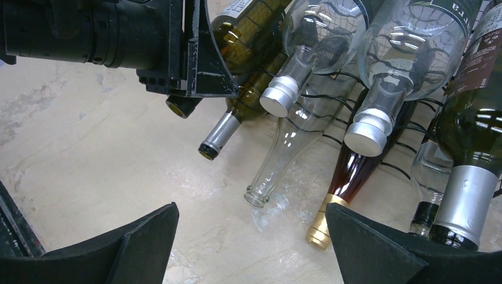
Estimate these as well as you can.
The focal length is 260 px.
**Question:** In the camera's view, shifting the gripper which way, left or right, would widen the sideways gap to the wine bottle at [356, 167]?
a. right b. left
**Answer:** b. left

**Question:** In which direction, rightward or leftward from the camera, would a sideways sweep of the silver cap at [279, 97] bring it into contact with the wine bottle at [356, 167]?
a. leftward b. rightward
**Answer:** b. rightward

**Question:** Were the two exactly the same model, which would appear bigger in this gripper's view, the silver cap at [279, 97] or the dark bottle at [244, 109]?
a. the dark bottle b. the silver cap
**Answer:** b. the silver cap

**Question:** If the silver cap at [279, 97] were put where the dark bottle at [244, 109] is and the dark bottle at [244, 109] where the silver cap at [279, 97] is, would the dark bottle at [244, 109] be moving toward the camera?
a. no b. yes
**Answer:** b. yes

